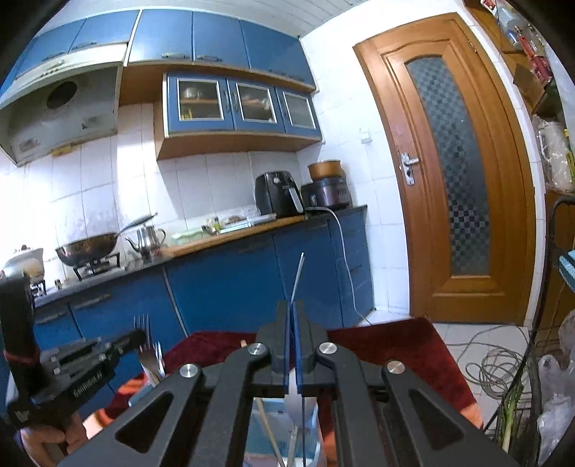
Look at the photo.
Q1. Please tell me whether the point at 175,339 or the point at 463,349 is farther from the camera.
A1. The point at 463,349.

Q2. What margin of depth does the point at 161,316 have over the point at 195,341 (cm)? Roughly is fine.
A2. Approx. 17 cm.

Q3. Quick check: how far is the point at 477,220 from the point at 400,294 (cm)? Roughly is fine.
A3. Approx. 74 cm.

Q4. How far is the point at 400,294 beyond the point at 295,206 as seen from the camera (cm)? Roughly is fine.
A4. Approx. 20 cm.

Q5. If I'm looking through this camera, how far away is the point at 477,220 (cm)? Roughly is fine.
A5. Approx. 84 cm.

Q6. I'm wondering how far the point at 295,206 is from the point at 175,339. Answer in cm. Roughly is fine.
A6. Approx. 87 cm.

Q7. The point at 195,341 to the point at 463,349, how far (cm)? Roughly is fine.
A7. Approx. 124 cm.

